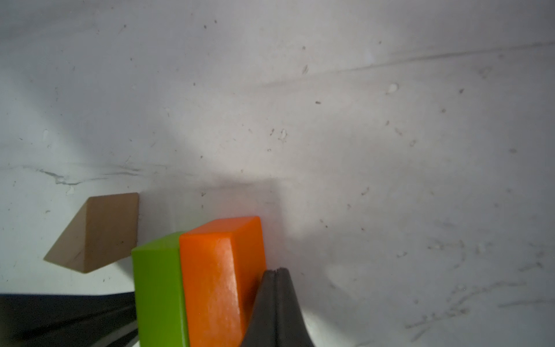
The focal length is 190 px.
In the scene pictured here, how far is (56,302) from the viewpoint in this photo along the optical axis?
0.08 metres

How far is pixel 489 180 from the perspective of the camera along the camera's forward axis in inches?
3.09

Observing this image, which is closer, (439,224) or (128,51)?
(439,224)

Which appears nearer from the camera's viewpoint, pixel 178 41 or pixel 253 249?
pixel 253 249

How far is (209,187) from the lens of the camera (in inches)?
4.62

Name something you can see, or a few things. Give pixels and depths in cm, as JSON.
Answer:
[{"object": "orange block", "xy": [222, 276], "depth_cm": 8.0}, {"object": "tan triangle", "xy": [99, 231], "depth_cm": 11.4}]

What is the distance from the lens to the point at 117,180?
141 mm

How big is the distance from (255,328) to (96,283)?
6.28 inches

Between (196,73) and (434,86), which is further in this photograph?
(196,73)

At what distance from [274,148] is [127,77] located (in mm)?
120

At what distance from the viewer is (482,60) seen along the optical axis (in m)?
0.08

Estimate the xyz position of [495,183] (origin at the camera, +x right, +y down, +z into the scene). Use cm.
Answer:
(8.9, 0.5, 7.8)

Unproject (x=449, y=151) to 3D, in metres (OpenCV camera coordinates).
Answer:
(0.074, -0.007, 0.082)

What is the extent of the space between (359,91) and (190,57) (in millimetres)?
102

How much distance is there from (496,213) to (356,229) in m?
0.05

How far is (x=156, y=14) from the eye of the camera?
12.9cm

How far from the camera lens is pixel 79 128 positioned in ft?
0.50

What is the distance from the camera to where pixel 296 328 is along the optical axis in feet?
0.20
